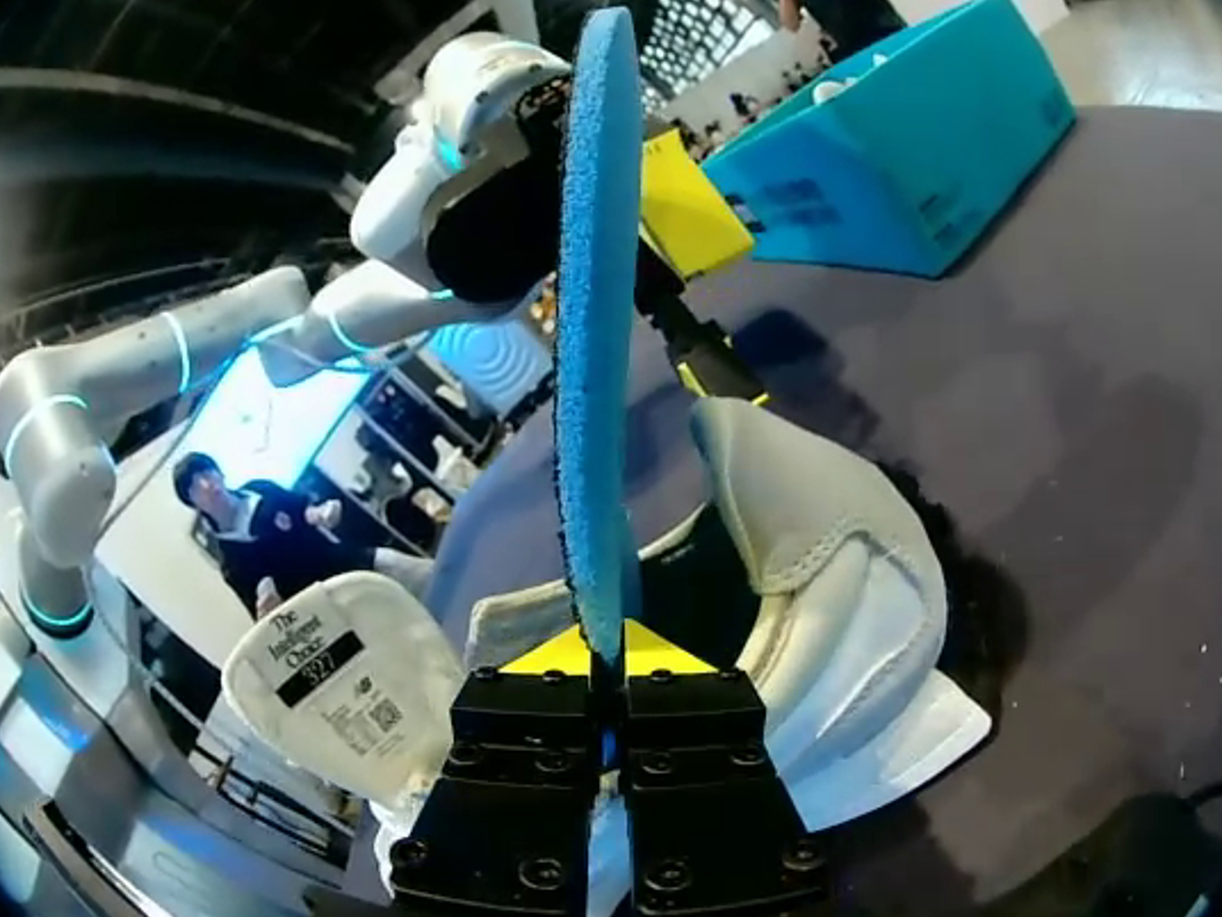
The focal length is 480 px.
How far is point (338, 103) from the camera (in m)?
3.974
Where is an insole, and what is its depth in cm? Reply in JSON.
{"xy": [596, 295], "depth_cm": 6.9}
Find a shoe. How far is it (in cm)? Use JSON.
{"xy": [831, 569], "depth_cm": 9.1}
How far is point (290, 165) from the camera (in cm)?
410.1
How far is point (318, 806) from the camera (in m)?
1.740
